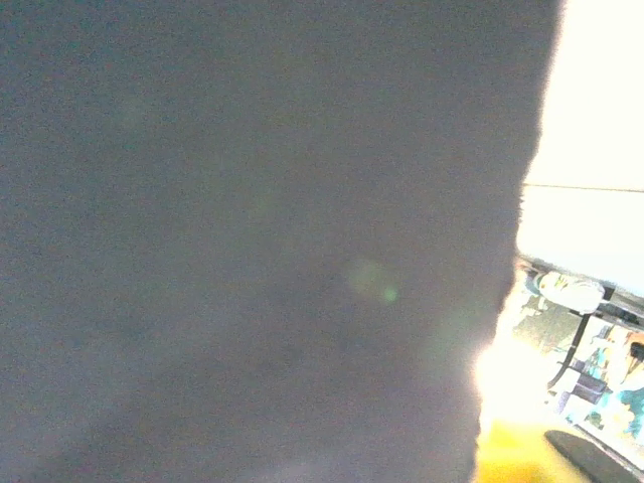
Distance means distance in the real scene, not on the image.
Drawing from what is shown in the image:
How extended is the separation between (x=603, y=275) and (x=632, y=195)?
50.4cm

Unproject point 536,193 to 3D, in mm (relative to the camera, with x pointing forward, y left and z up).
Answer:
(318, -178, 40)

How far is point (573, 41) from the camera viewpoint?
0.121 meters

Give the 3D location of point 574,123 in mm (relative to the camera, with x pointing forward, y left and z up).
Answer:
(174, -114, 53)

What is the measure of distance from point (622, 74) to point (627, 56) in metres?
0.011

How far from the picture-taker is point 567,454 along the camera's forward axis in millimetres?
57

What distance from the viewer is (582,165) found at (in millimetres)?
219

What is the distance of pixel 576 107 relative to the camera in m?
0.159

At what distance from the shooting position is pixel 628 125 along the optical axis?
0.520ft

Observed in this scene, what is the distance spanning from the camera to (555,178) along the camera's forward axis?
0.852ft

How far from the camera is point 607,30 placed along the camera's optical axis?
0.367ft

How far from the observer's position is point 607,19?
0.353ft
